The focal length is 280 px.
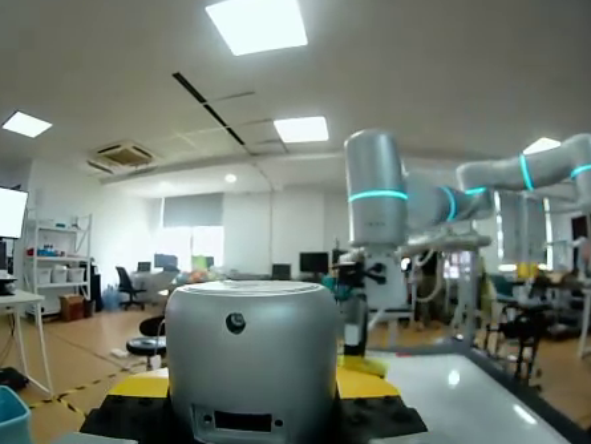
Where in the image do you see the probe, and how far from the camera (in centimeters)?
(254,400), 6.0 centimeters

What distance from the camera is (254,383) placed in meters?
0.061

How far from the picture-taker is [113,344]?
7.886 feet

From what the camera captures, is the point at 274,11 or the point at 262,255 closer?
the point at 274,11

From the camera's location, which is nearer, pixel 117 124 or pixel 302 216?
pixel 117 124

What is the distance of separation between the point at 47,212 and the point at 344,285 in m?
4.931

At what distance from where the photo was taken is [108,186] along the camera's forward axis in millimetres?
4512

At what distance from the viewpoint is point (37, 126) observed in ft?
7.319

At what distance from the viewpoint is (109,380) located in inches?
62.84

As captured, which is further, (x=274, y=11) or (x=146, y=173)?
(x=146, y=173)

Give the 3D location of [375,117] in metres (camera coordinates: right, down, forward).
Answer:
(0.952, -1.225, 3.059)

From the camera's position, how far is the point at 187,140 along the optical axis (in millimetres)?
3502

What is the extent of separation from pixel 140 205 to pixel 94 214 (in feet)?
3.673

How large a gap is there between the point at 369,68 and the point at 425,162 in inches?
87.06

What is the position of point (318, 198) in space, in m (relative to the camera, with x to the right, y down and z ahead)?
(0.403, -0.413, 4.983)

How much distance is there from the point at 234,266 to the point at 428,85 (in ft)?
13.551

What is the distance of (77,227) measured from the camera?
3.739 metres

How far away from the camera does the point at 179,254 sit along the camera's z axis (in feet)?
16.467
